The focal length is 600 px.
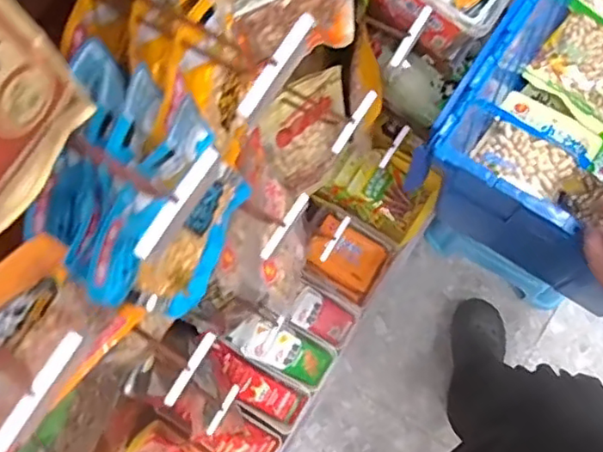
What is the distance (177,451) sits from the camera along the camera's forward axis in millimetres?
1132

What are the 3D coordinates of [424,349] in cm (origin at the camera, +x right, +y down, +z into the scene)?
(29.1, 29.2, 135.8)

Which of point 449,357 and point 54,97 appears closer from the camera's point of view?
point 54,97

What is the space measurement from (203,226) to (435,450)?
3.135ft

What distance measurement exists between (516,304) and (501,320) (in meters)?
0.058

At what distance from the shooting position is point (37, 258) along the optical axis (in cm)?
44.5

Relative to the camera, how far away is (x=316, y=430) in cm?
131.4

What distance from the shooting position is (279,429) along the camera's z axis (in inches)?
44.93

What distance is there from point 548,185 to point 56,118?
2.496ft

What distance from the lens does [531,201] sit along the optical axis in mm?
689

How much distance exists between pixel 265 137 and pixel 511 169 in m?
0.401

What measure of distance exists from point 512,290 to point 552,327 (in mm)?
129

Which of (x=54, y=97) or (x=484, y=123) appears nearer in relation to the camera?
(x=54, y=97)

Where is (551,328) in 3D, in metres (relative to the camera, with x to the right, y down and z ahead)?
(0.584, 0.241, 1.332)

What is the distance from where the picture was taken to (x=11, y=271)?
0.436m

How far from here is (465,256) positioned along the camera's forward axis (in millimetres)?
1367

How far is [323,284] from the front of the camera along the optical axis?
3.834ft

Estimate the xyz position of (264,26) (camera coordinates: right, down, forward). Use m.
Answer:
(-0.033, -0.191, 0.595)

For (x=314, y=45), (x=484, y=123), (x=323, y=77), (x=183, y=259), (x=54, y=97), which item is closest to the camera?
(x=54, y=97)

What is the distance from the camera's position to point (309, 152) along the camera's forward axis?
829 mm

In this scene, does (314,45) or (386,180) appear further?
(386,180)

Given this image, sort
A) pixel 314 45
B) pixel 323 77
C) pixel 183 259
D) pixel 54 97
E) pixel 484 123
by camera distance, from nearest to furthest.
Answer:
pixel 54 97, pixel 183 259, pixel 314 45, pixel 323 77, pixel 484 123

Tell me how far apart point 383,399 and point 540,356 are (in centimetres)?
37.4
